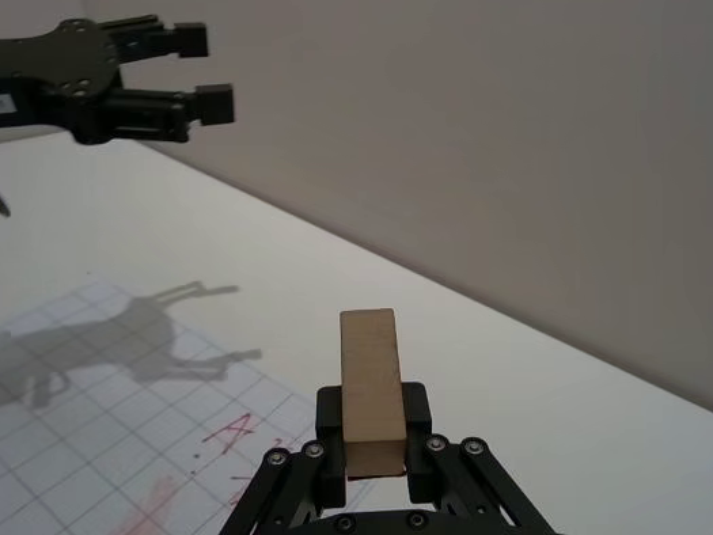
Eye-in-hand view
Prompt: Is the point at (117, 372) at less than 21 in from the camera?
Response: yes

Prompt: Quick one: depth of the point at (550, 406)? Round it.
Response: about 15 in

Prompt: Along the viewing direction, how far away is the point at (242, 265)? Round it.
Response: about 19 in

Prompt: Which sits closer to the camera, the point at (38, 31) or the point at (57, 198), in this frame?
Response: the point at (57, 198)

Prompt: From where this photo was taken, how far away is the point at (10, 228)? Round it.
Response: about 19 in

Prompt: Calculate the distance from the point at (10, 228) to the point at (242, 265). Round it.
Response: about 9 in

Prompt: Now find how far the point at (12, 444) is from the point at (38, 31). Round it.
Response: about 22 in

